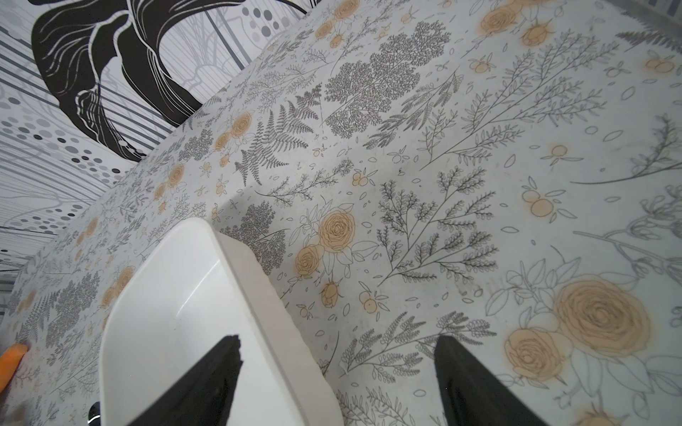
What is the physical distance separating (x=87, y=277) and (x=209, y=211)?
303mm

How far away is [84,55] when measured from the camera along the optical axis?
344 millimetres

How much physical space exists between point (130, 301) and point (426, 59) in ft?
1.249

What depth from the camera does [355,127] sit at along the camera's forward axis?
10.16 inches

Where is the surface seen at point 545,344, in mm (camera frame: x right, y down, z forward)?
(124, 73, 142)

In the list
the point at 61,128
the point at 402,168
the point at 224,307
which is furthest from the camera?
the point at 61,128

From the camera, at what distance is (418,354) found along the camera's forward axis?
0.168m

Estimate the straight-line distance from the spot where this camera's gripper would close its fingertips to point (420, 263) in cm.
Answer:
11.2

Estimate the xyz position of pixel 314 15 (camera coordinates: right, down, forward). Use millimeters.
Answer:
(-36, -280, 362)

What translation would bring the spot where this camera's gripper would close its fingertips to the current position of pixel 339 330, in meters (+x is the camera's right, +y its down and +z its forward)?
(0.001, 0.040, 0.102)

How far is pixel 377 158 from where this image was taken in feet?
0.768

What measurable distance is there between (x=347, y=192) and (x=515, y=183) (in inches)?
5.33

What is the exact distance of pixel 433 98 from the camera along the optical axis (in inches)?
8.93

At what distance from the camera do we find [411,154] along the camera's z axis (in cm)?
21.9

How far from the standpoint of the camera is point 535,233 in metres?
0.161

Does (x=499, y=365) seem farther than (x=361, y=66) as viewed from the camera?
No

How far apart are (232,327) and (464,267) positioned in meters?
0.222

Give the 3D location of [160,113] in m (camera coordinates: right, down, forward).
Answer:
(-0.321, -0.168, 0.431)

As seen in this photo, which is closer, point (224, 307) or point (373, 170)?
point (373, 170)

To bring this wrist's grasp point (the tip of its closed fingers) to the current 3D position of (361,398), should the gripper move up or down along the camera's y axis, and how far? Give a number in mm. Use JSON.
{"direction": "down", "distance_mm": 76}

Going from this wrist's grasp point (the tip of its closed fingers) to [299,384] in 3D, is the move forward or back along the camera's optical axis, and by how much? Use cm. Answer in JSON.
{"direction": "forward", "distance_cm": 5.0}

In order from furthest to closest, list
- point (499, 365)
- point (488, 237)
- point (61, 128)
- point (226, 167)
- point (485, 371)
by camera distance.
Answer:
point (61, 128)
point (226, 167)
point (488, 237)
point (499, 365)
point (485, 371)

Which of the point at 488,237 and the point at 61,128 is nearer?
the point at 488,237

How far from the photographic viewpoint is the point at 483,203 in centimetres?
18.0

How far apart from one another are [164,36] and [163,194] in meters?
0.222

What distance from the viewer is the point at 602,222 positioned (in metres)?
0.148

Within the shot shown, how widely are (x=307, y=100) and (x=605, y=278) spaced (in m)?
0.310
